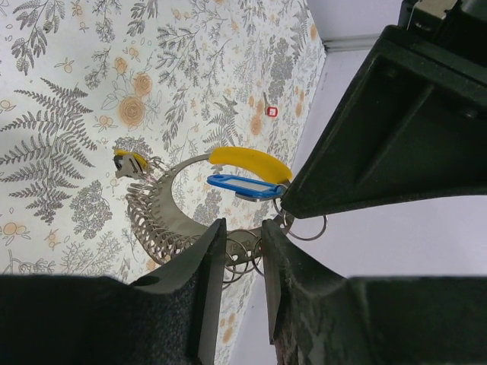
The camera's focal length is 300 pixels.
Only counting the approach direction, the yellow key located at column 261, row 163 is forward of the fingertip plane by 55 mm.
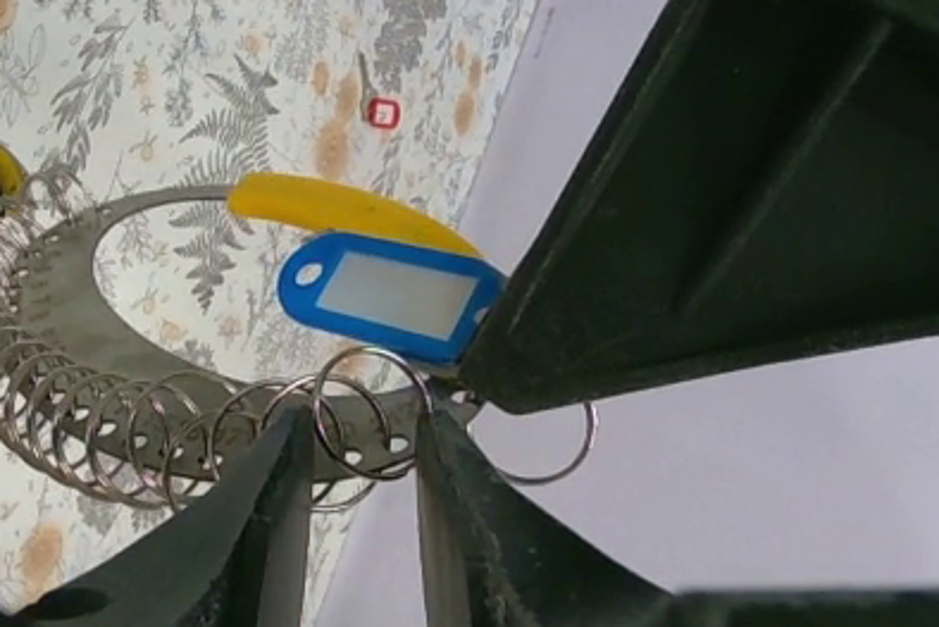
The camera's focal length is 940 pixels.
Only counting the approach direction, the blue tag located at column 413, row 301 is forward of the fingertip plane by 25 mm.
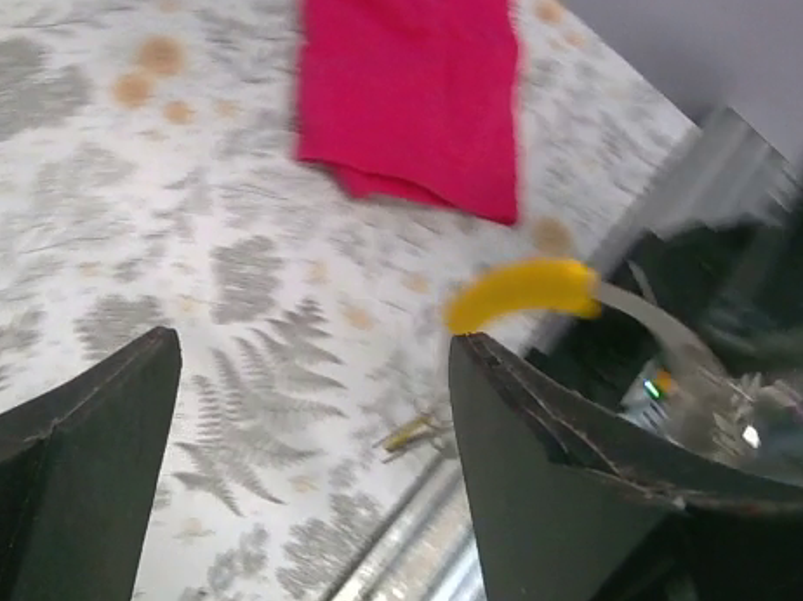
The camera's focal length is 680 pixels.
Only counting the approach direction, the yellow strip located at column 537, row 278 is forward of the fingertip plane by 56 mm.
